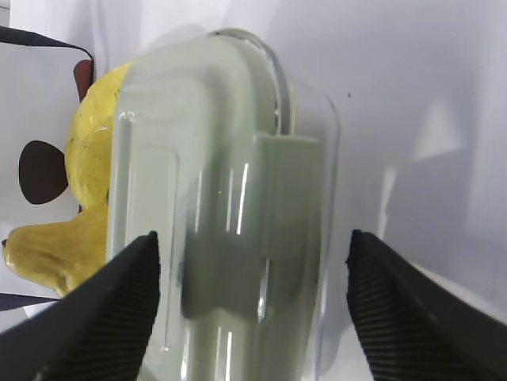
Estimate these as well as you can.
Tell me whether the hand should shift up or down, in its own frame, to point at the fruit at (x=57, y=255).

down

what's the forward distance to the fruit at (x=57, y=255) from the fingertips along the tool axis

3.6 inches

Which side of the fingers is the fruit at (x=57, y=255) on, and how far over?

left by 4.4 inches

